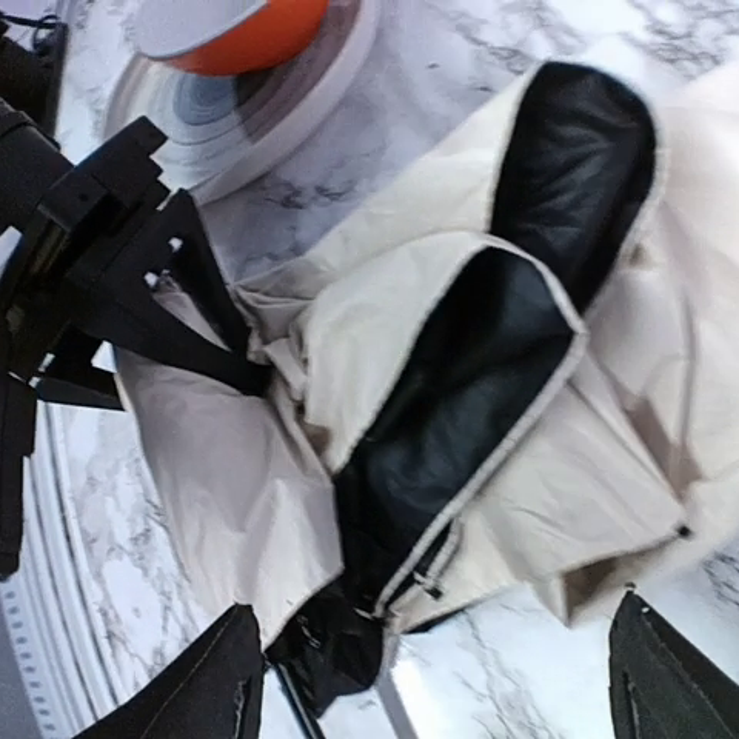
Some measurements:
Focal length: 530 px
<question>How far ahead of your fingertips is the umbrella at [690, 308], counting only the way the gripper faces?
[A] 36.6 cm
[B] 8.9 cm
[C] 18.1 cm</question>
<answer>B</answer>
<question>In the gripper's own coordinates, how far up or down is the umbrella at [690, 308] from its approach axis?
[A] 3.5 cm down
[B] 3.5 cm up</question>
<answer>B</answer>
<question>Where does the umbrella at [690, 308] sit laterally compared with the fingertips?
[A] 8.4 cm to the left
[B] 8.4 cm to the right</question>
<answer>B</answer>
